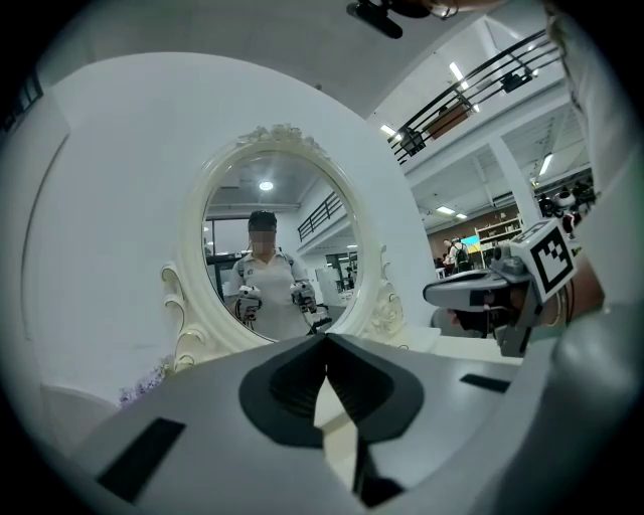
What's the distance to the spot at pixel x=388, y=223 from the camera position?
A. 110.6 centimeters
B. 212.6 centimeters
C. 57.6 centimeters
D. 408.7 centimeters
C
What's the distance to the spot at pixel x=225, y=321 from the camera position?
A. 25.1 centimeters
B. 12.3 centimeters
A
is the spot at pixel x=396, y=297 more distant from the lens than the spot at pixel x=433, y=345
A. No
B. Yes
B
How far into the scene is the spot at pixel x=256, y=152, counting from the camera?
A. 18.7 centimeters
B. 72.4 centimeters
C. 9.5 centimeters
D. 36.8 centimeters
D
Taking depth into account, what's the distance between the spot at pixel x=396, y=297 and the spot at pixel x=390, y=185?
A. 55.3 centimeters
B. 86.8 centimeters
A
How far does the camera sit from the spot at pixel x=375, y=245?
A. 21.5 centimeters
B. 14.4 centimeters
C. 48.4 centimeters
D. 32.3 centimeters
C
